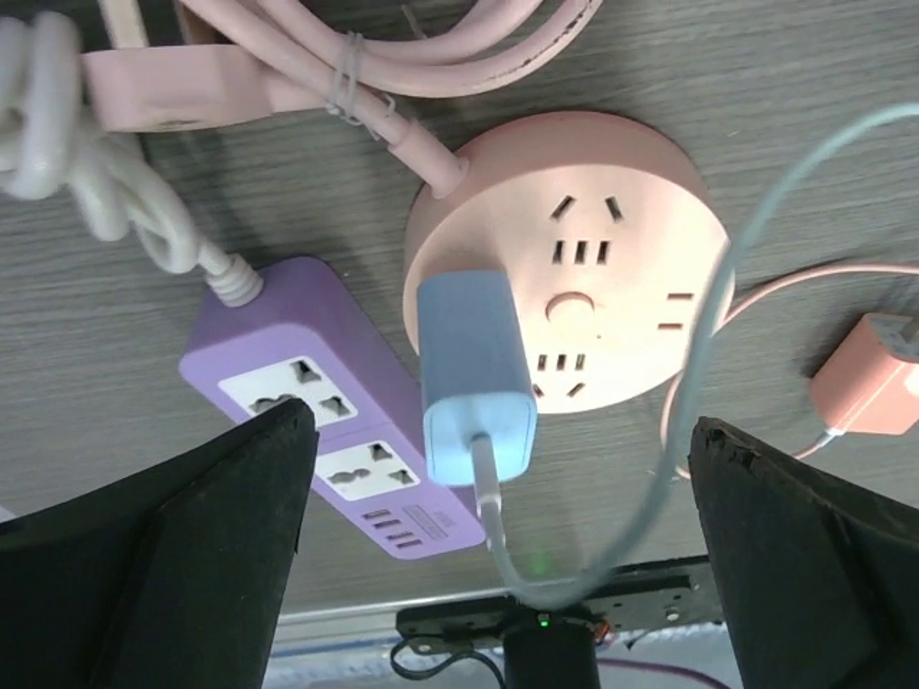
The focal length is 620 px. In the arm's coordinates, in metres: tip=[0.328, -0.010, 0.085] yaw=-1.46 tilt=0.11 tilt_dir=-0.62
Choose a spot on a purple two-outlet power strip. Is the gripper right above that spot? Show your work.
Purple two-outlet power strip: pixel (295, 345)
Spot straight below the gripper: (503, 422)
Offset right in the image: about -0.061 m
Offset up in the image: about -0.014 m, ignoring height (the point only appears above the landing spot because of the viewpoint)
Image right, in the arm's axes = (cos(yaw), sin(yaw)) = (cos(-1.46), sin(-1.46)) = (0.111, -0.994)
Image up, in the arm's axes = (-sin(yaw), cos(yaw)) = (0.994, 0.111)
Move = offset right * image right + offset up * image up = -0.061 * (0.111, -0.994) + (-0.014) * (0.994, 0.111) = (-0.021, 0.059) m
Target = tip + move = (0.328, -0.010) + (-0.021, 0.059) = (0.307, 0.049) m
Distance to move = sqrt((-0.021)^2 + 0.059^2) = 0.063 m
Lined up (within 0.02 m)? 0.063 >= 0.02, so no
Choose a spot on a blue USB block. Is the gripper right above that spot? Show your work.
Blue USB block: pixel (473, 350)
Spot straight below the gripper: (503, 422)
Offset right in the image: about -0.007 m
Offset up in the image: about 0.011 m
Image right, in the arm's axes = (cos(yaw), sin(yaw)) = (cos(-1.46), sin(-1.46)) = (0.111, -0.994)
Image up, in the arm's axes = (-sin(yaw), cos(yaw)) = (0.994, 0.111)
Move = offset right * image right + offset up * image up = -0.007 * (0.111, -0.994) + 0.011 * (0.994, 0.111) = (0.010, 0.008) m
Target = tip + move = (0.328, -0.010) + (0.010, 0.008) = (0.338, -0.002) m
Distance to move = sqrt(0.010^2 + 0.008^2) = 0.013 m
Lined up (within 0.02 m)? 0.013 < 0.02, so yes
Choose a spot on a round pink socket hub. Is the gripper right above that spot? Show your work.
Round pink socket hub: pixel (577, 208)
Spot straight below the gripper: (503, 422)
Offset right in the image: about 0.022 m
Offset up in the image: about 0.029 m
Image right, in the arm's axes = (cos(yaw), sin(yaw)) = (cos(-1.46), sin(-1.46)) = (0.111, -0.994)
Image up, in the arm's axes = (-sin(yaw), cos(yaw)) = (0.994, 0.111)
Move = offset right * image right + offset up * image up = 0.022 * (0.111, -0.994) + 0.029 * (0.994, 0.111) = (0.031, -0.019) m
Target = tip + move = (0.328, -0.010) + (0.031, -0.019) = (0.359, -0.029) m
Distance to move = sqrt(0.031^2 + (-0.019)^2) = 0.036 m
Lined up (within 0.02 m)? 0.036 >= 0.02, so no
